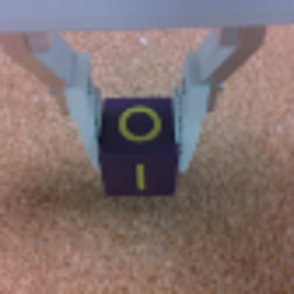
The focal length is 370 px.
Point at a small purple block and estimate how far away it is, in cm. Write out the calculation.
Position in the image: (138, 155)
Edge pixels: (103, 147), (176, 147)
Span in pixels = 176 - 103 = 73 px
Actual span ≈ 3.2 cm
Depth = focal length × actual span / span in pixels = 370 × 3.2 / 73 = 16.2 cm
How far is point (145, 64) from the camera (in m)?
0.283
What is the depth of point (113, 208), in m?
0.202
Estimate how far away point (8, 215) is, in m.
0.199
